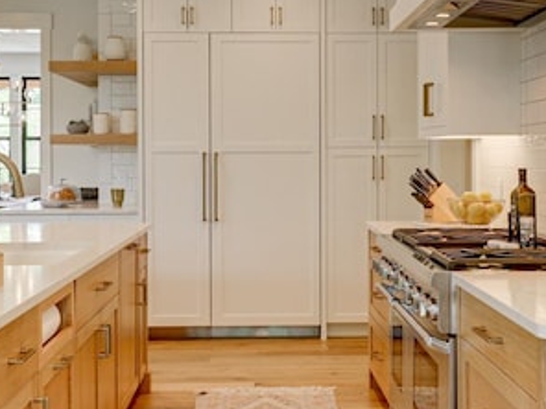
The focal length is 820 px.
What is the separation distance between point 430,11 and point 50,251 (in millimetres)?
1708

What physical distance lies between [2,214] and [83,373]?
279 cm

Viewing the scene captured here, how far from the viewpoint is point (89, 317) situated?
2.77 metres

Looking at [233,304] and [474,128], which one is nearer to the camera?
[474,128]

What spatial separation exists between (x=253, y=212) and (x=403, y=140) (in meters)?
1.07

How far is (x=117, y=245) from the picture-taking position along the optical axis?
3233 millimetres

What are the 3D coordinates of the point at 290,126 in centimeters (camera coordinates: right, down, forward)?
(11, -51, 528)

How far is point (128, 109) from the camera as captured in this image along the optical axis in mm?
5717

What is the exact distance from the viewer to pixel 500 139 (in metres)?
3.87

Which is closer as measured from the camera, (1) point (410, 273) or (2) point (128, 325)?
(1) point (410, 273)

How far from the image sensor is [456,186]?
5371 mm

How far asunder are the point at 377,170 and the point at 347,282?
0.75 meters

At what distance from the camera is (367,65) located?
17.3 ft

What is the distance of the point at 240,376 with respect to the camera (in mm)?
4486

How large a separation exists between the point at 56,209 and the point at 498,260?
11.8ft

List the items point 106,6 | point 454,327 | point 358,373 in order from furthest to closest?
point 106,6 → point 358,373 → point 454,327

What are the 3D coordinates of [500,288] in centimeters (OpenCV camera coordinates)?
(58, 21, 210)

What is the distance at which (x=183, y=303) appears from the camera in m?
5.32

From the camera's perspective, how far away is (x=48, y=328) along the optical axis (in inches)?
90.1

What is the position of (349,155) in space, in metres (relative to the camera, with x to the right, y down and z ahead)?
(0.50, -0.32, 5.31)

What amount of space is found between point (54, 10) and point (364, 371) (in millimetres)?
4056

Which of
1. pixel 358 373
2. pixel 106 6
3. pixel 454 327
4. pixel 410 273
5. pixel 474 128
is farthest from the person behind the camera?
pixel 106 6

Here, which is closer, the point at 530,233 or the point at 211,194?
the point at 530,233
